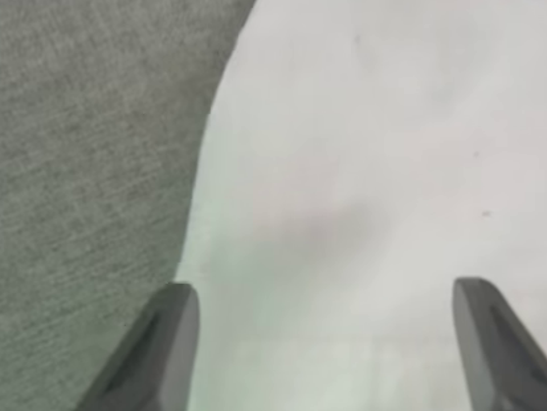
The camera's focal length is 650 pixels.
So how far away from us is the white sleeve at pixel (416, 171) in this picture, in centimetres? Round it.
Depth: 15 centimetres.
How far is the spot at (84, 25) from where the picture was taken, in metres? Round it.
Close to 0.16 metres.
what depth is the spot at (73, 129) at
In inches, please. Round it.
I'd estimate 6 inches.
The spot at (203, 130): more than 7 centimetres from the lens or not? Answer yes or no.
yes
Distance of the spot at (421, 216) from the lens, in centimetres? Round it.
Close to 15 centimetres.
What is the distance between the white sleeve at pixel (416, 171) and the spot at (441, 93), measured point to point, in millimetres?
About 21 millimetres apart.
